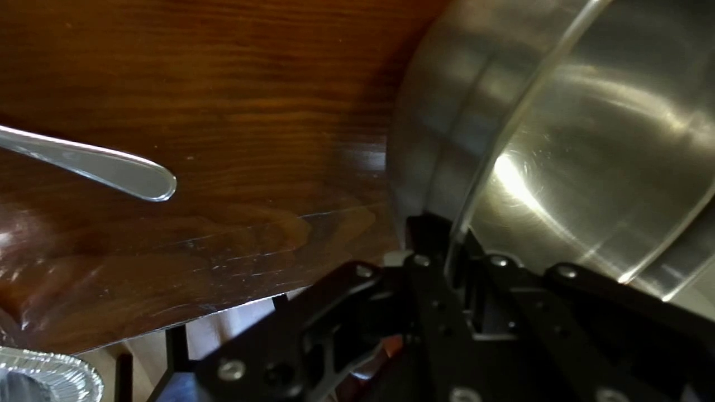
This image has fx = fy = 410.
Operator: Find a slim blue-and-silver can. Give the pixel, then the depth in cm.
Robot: not in the image
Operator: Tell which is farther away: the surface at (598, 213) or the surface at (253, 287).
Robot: the surface at (253, 287)
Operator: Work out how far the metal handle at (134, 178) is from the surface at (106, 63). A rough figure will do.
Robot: 6 cm
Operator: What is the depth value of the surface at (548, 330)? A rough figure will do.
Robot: 9 cm
